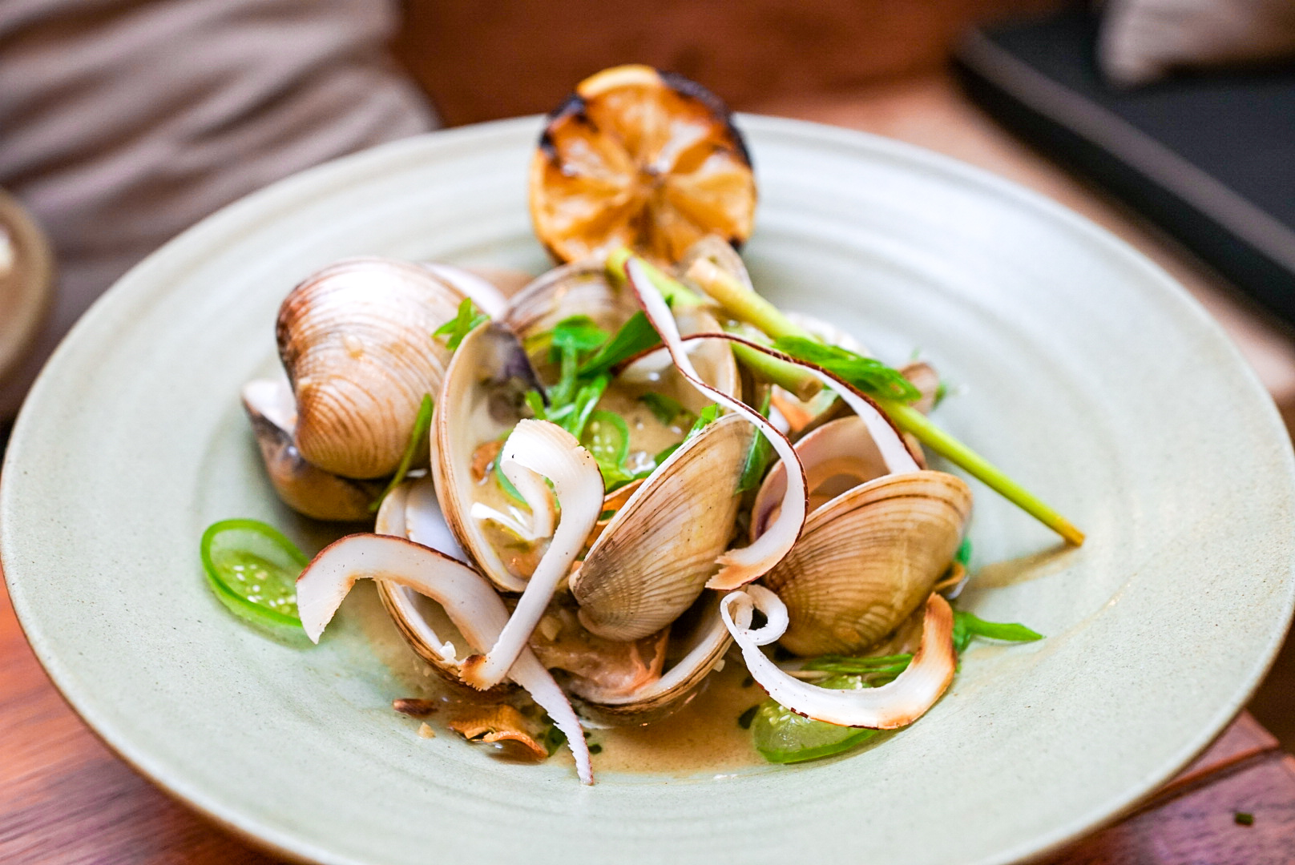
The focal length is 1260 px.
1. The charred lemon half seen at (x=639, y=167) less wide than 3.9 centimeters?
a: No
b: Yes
a
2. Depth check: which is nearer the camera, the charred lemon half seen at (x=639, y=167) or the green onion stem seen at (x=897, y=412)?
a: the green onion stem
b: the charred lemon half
a
